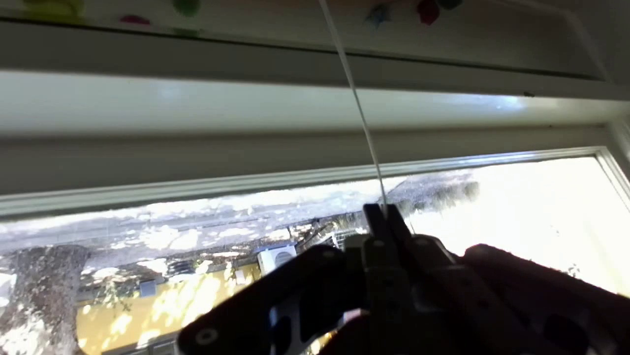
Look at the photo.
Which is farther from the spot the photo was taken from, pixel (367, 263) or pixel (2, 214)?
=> That would be pixel (2, 214).
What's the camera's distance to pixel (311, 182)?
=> Depth: 41.7 centimetres.
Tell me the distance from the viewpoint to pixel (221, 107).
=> Roughly 33.1 centimetres.
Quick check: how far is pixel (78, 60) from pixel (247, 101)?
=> About 13.1 centimetres.
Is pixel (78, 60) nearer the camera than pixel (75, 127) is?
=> Yes
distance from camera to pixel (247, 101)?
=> 33.6 centimetres from the camera.
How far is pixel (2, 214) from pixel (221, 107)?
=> roughly 18.8 centimetres
